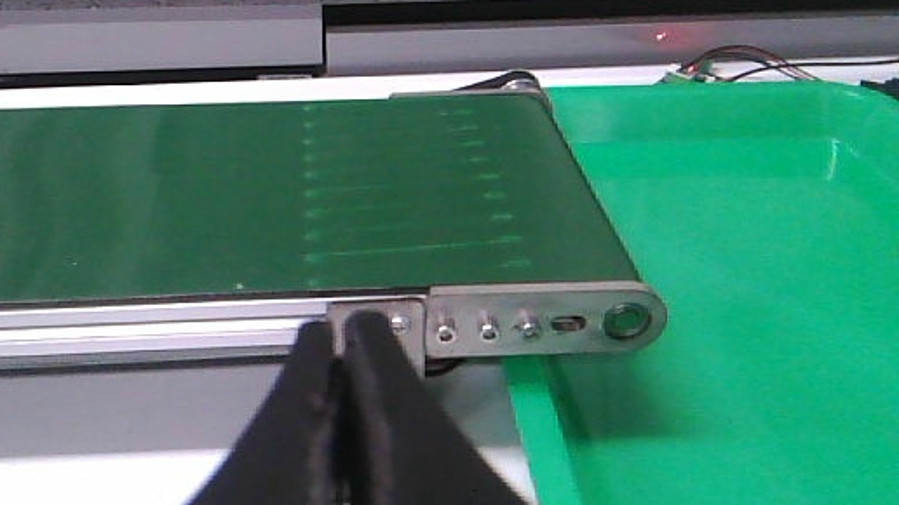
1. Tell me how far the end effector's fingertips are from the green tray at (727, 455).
about 24.8 cm
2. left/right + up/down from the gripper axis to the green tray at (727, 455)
right by 13.5 cm, down by 14.0 cm
